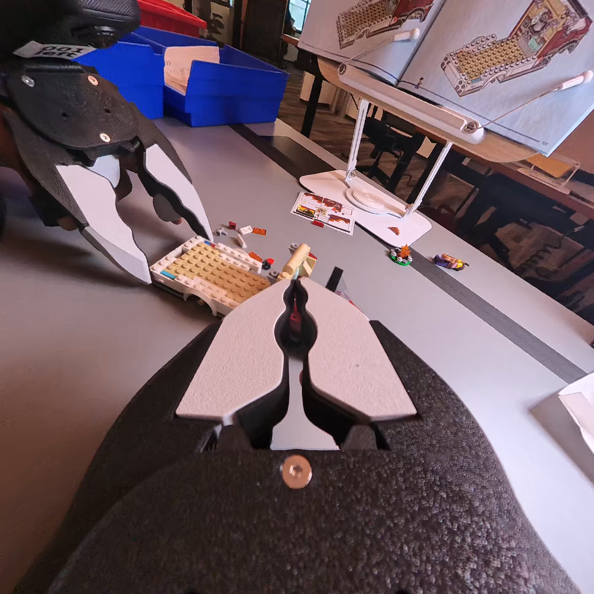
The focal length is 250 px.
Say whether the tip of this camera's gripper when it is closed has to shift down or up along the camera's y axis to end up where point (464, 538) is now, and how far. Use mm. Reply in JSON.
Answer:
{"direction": "down", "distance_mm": 48}

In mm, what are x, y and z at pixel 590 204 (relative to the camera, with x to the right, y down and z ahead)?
(1258, -396, 1069)

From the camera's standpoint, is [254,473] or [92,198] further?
[92,198]

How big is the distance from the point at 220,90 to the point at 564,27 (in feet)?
1.595

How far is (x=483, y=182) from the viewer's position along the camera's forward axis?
53.84 inches

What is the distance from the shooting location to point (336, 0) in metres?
0.333

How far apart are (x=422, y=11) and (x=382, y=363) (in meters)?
0.412

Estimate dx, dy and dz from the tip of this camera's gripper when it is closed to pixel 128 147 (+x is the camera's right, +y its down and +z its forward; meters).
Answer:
(-0.134, -0.111, 0.054)

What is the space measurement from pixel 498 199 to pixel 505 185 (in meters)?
0.078

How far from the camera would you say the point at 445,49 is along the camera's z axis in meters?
0.276

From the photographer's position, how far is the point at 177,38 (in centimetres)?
54.3

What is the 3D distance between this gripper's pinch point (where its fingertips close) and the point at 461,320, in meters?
0.259

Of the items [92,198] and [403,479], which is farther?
[92,198]

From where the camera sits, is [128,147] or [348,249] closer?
[128,147]

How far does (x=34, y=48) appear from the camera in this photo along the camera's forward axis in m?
0.140

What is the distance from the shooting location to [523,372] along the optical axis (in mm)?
271

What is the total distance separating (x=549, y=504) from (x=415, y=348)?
0.138 meters

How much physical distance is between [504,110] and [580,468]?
0.347m

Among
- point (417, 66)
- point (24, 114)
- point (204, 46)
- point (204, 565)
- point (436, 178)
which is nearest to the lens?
point (204, 565)

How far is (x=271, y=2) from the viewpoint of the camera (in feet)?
9.401

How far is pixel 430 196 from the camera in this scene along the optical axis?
214.1 centimetres

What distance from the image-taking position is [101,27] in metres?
0.128

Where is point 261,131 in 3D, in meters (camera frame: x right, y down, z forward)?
(-0.082, -0.385, 0.579)

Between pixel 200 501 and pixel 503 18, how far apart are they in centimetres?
43.8

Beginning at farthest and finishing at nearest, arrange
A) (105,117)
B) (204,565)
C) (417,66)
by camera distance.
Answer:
(417,66), (105,117), (204,565)

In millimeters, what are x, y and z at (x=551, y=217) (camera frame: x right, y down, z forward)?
(1243, -386, 1217)

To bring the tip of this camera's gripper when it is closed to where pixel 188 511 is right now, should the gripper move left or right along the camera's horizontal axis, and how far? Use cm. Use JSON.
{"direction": "left", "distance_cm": 1.9}
